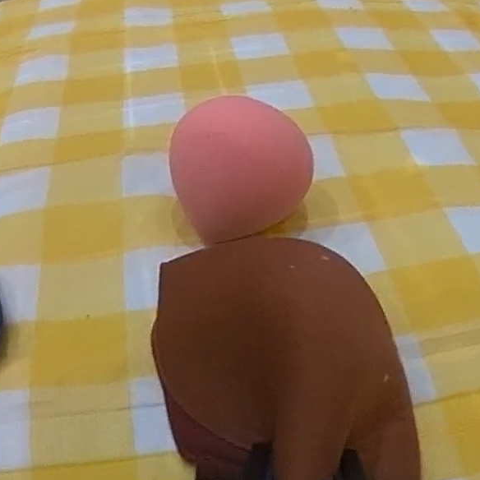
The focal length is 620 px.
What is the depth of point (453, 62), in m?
0.307
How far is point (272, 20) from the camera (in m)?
0.322
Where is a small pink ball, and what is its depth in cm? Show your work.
Location: (242, 163)
Endpoints: (209, 99), (270, 226)
Span in the image = sqrt((270 - 209)^2 + (226 - 99)^2) = 141 px
Real span ≈ 4.7 cm
Depth = focal length * real span / span in the image = 620 * 4.7 / 141 = 20.7 cm
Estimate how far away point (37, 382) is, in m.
0.170
